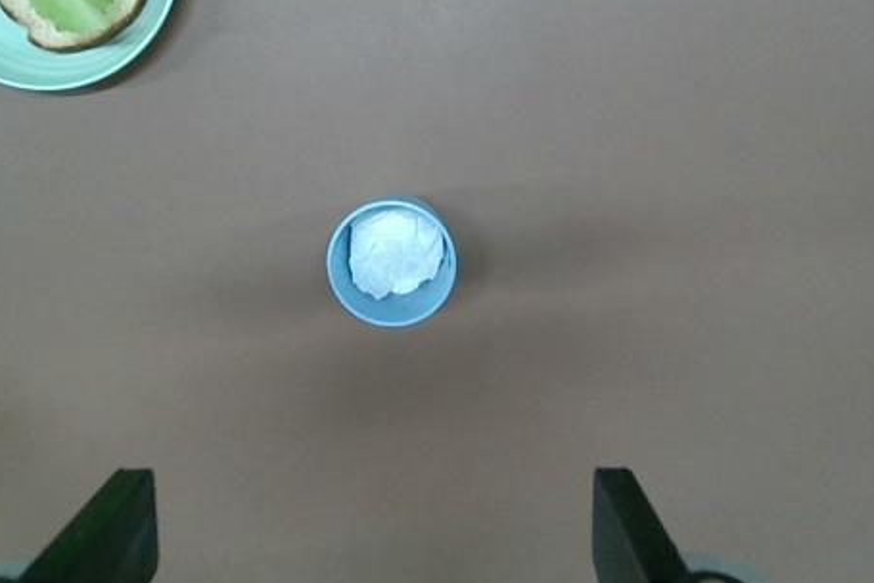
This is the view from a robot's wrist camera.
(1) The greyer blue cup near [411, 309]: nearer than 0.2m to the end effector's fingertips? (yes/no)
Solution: no
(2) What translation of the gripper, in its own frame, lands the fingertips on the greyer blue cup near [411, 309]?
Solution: right 0.001m, down 0.037m, forward 0.330m
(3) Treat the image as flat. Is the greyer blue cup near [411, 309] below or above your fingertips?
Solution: above
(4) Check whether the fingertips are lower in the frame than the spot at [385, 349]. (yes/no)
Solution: yes
